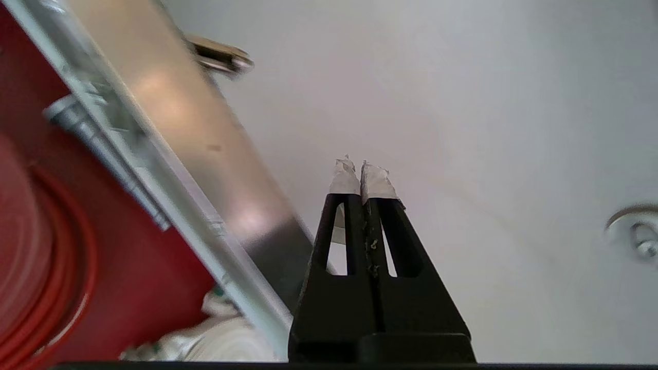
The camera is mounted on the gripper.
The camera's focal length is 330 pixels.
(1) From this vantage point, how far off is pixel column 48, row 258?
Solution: Around 52.6 centimetres
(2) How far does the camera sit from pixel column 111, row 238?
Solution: Around 64.4 centimetres
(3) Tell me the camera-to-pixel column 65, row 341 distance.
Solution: Around 60.4 centimetres
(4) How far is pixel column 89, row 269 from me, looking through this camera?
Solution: Around 59.3 centimetres
